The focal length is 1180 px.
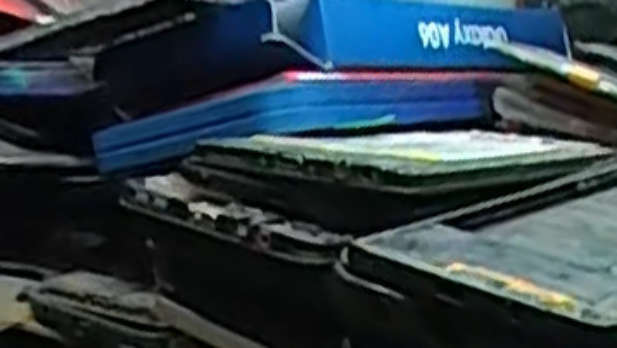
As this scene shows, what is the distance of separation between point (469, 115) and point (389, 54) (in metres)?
0.041

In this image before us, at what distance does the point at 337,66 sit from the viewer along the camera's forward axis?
1.247 ft

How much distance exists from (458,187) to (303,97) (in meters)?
0.075

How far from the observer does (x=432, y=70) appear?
42.4 centimetres

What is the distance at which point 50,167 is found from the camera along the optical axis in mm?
483

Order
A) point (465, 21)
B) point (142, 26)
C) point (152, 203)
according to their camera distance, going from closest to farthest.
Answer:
point (152, 203) < point (142, 26) < point (465, 21)

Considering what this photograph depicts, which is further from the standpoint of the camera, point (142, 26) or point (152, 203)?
point (142, 26)

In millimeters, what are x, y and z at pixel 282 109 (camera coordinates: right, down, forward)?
(-8, -19, 357)

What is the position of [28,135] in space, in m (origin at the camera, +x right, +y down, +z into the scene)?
(-0.114, -0.015, 0.482)

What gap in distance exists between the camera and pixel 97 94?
0.459 metres

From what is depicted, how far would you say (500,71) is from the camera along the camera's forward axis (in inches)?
17.61

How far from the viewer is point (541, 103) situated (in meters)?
0.445

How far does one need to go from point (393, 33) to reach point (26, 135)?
6.43 inches

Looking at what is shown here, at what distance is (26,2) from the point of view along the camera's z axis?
59.8 centimetres

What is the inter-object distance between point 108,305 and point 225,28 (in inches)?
3.98

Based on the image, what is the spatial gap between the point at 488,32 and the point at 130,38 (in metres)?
0.138

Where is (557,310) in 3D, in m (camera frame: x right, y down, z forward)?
(0.049, 0.027, 0.233)

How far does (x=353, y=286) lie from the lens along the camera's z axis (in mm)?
277

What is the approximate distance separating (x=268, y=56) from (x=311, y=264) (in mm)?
108

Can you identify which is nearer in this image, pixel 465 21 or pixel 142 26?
pixel 142 26

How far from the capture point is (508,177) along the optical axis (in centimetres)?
33.0

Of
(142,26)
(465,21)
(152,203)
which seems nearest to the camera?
(152,203)
